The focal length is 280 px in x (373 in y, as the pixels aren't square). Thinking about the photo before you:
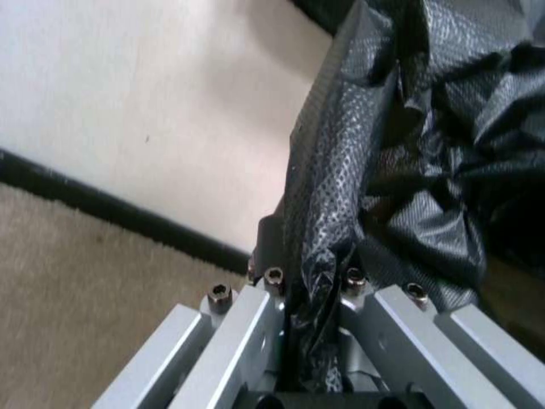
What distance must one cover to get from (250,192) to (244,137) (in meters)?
0.084

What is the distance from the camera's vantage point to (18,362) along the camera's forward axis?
344 mm

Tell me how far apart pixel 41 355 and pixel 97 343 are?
2.47 inches

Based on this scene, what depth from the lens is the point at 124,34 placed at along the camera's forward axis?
321 millimetres

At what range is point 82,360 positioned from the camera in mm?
376

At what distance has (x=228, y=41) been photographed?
32.9cm

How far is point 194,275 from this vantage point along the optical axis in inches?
20.54

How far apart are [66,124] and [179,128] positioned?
0.156 metres

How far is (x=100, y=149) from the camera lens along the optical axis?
0.409 meters

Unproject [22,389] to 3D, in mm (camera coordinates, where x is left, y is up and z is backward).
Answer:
(304, -168, -335)

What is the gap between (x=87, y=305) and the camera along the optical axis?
0.409 metres

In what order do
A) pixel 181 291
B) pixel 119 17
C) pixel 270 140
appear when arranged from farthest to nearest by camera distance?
pixel 181 291 → pixel 270 140 → pixel 119 17

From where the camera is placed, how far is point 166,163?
0.427 metres

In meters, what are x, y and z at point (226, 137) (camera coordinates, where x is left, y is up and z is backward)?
(0.068, 0.073, -0.403)

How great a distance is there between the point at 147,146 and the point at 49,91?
0.414 feet

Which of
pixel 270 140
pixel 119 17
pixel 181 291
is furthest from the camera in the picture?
pixel 181 291

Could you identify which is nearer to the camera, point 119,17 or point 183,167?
point 119,17

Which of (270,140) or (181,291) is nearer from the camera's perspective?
(270,140)

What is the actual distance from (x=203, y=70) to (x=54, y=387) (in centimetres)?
35.6

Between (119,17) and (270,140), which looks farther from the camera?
(270,140)

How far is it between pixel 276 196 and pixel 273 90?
149 millimetres

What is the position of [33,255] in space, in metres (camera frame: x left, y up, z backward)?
(0.350, -0.055, -0.403)

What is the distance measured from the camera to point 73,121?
383 mm
